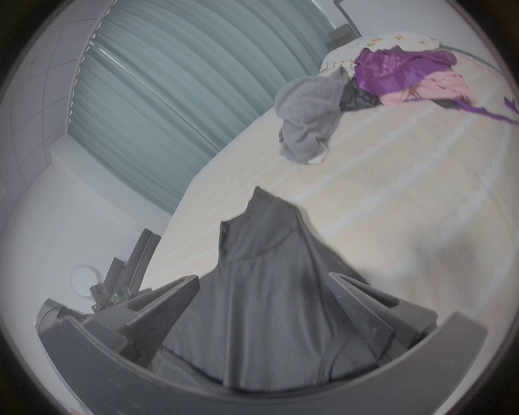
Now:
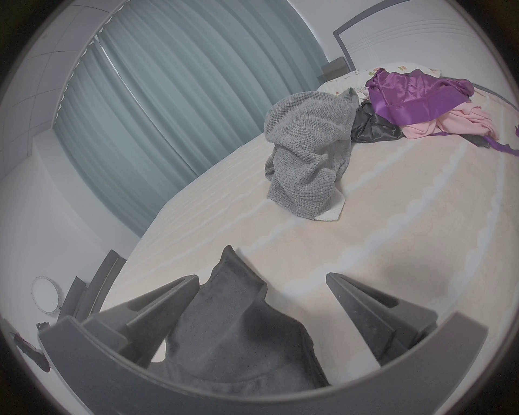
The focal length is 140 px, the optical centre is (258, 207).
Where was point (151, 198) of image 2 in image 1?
[178, 177]
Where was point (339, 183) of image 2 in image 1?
[327, 141]
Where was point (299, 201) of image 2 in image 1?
[297, 152]
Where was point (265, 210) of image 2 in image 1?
[280, 164]
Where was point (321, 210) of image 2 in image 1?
[311, 157]
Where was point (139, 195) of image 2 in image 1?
[166, 176]
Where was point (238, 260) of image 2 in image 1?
[264, 191]
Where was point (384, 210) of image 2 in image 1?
[349, 154]
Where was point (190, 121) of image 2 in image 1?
[205, 101]
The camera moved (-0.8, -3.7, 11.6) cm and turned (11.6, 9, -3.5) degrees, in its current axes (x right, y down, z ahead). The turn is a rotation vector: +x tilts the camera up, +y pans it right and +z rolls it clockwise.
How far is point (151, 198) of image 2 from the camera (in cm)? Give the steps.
Same point in image 1: (178, 177)
Lens distortion: too large to triangulate
Depth ≈ 148.7 cm
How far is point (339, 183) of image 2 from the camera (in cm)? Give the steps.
Same point in image 1: (327, 141)
Lens distortion: too large to triangulate
Depth ≈ 17.2 cm
